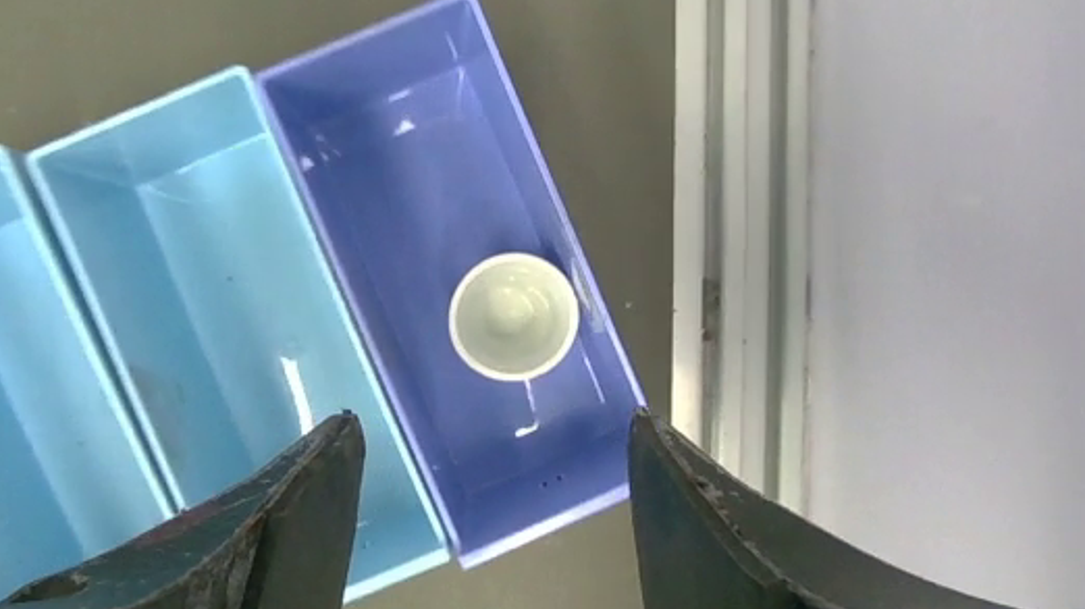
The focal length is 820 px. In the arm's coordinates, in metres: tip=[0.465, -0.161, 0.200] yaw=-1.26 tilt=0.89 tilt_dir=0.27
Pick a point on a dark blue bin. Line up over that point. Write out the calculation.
Dark blue bin: pixel (425, 181)
Going straight down, the gripper lands at: (480, 380)
Gap right in the picture ~ -0.023 m
Gap up in the picture ~ 0.079 m
Picture right, in the arm's axes = (cos(yaw), sin(yaw)) = (cos(-1.26), sin(-1.26)) = (0.306, -0.952)
Picture up, in the arm's axes = (-sin(yaw), cos(yaw)) = (0.952, 0.306)
Move = gap right * picture right + gap up * picture up = -0.023 * (0.306, -0.952) + 0.079 * (0.952, 0.306) = (0.068, 0.046) m
Goal = tip + move = (0.465, -0.161) + (0.068, 0.046) = (0.533, -0.115) m
Distance to move = sqrt(0.068**2 + 0.046**2) = 0.082 m
Lined up to begin with (within 0.02 m)? 0.082 >= 0.02, so no
